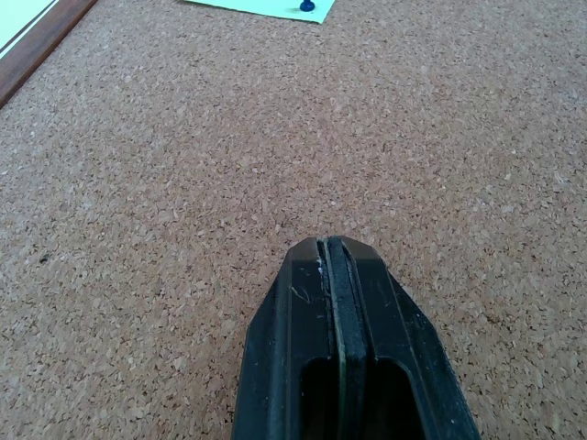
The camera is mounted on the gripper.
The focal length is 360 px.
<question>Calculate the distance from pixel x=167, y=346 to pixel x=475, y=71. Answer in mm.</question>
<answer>160 mm.</answer>
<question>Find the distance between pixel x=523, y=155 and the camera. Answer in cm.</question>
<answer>13.0 cm.</answer>
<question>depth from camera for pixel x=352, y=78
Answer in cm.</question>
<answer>15.2 cm.</answer>
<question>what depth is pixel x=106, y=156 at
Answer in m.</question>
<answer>0.133 m.</answer>
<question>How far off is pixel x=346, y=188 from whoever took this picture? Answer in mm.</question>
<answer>122 mm.</answer>
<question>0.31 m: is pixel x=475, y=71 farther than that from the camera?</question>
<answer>No.</answer>
